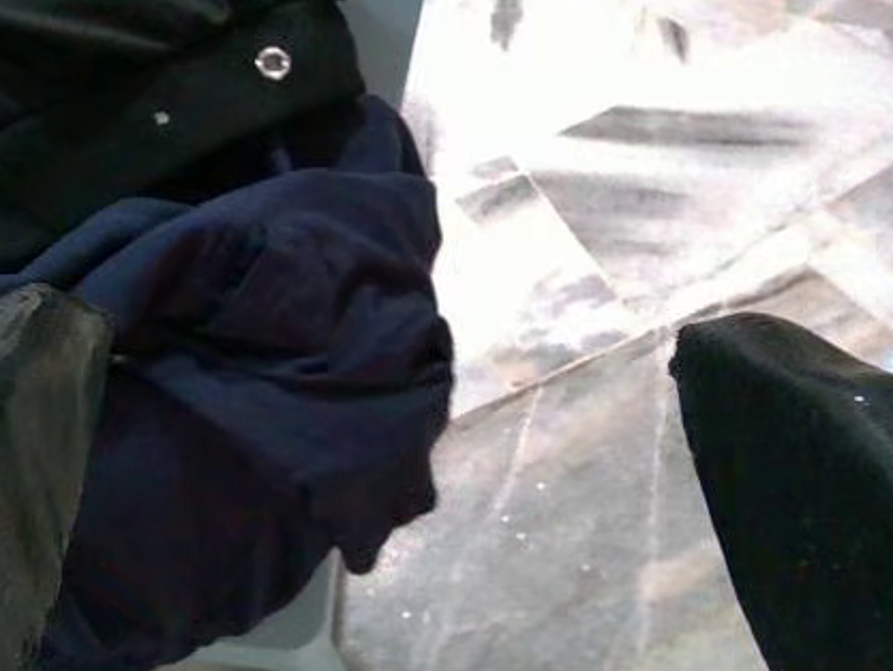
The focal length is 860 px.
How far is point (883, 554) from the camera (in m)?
0.065
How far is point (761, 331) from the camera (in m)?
0.087
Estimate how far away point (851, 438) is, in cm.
6.8
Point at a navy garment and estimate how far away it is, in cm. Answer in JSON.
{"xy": [273, 421], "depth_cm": 30.8}
